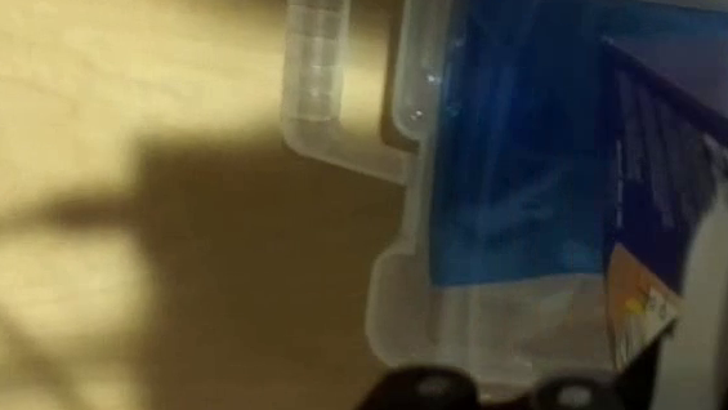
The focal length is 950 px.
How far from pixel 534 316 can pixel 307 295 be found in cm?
9.4

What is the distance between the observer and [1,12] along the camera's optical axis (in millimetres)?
336

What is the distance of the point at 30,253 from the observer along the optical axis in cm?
35.4

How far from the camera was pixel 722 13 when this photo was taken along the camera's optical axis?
27.6cm

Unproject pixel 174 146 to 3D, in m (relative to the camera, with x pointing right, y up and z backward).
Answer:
(-0.062, 0.019, -0.339)

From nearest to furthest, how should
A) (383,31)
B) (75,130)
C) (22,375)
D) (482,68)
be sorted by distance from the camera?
1. (482,68)
2. (383,31)
3. (75,130)
4. (22,375)

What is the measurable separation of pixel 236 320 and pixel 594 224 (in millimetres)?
138

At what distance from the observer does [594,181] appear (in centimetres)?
28.0

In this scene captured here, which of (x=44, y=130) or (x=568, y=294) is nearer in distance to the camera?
(x=568, y=294)

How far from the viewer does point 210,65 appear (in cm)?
33.1

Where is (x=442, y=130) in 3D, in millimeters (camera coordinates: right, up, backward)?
(22, 21, -268)

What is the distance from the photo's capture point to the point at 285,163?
335 millimetres

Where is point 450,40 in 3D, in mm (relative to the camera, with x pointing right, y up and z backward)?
(25, 46, -269)

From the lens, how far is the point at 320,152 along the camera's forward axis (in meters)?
0.33

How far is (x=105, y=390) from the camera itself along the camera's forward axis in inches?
14.29

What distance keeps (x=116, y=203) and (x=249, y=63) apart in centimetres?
6.8

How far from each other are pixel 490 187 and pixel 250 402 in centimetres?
14.0

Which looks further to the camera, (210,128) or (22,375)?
(22,375)

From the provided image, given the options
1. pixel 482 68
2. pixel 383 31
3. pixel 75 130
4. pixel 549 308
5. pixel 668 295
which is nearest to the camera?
pixel 668 295

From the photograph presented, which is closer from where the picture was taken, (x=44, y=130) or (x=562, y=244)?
(x=562, y=244)

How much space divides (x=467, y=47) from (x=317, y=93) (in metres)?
0.08

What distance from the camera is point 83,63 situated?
336mm

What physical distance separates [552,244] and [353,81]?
9.1 cm
